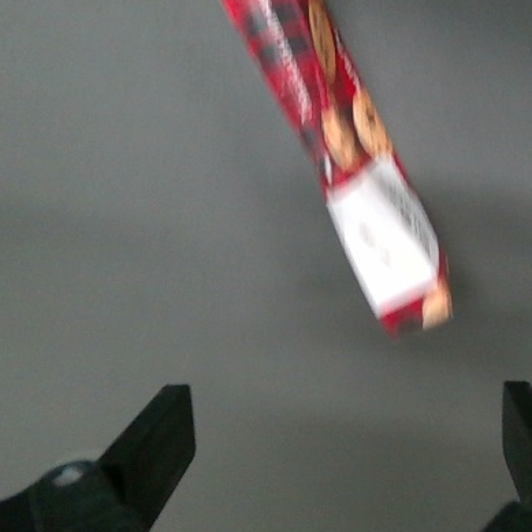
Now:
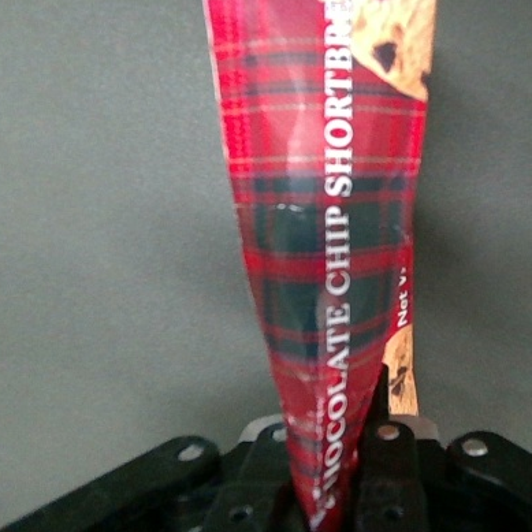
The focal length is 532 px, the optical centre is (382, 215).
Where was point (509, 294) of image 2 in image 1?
[426, 74]
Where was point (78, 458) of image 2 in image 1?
[224, 205]
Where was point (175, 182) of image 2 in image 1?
[240, 49]
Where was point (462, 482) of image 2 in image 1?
on the gripper
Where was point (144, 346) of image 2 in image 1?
[243, 140]
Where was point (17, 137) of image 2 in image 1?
[157, 43]
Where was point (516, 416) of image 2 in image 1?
[444, 140]
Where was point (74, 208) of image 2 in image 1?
[193, 74]
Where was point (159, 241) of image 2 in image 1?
[239, 82]
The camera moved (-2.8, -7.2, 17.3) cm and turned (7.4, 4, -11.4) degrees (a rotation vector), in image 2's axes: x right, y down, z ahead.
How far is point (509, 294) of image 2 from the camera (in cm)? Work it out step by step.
In image 1: (426, 74)
Lens distortion: small
With the camera's turn undone = (426, 74) rotated by (-7.4, -4, 11.4) degrees = (408, 153)
Disparity in y = 153 - 294 = -141 px
Pixels from centre = 153 - 215 = -62 px
Depth = (focal length × move down - pixels from centre × move ahead) / disparity = (532 × (-7.2) - (-62) × 17.3) / (-141) = (-3830.4 - (-1072.6)) / (-141) = -2757.8 / (-141) = 19.6 cm
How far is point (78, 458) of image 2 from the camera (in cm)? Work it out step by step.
In image 1: (224, 205)
Lens distortion: small
With the camera's turn undone = (224, 205) rotated by (-7.4, -4, 11.4) degrees = (181, 238)
Disparity in y = 238 - 458 = -220 px
Pixels from centre = 238 - 215 = 23 px
Depth = (focal length × move down - pixels from centre × move ahead) / disparity = (532 × (-7.2) - 23 × 17.3) / (-220) = (-3830.4 - 397.9) / (-220) = -4228.3 / (-220) = 19.2 cm
